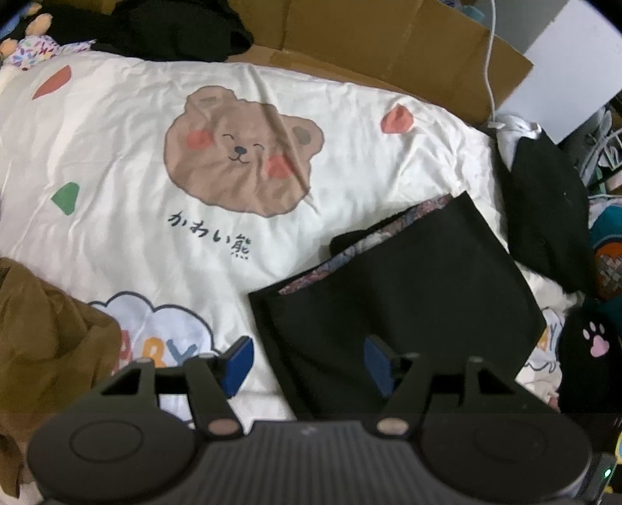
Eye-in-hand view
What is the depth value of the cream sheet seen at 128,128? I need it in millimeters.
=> Estimated at 292 mm.
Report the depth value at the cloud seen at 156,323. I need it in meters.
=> Its depth is about 0.246 m.
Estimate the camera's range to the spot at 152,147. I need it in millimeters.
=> The camera is 292 mm from the spot at 152,147.
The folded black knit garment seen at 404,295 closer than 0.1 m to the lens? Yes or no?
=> no
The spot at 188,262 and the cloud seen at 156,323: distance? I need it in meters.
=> About 0.068 m apart.
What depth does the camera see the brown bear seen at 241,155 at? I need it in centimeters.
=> 31.4 cm or so.
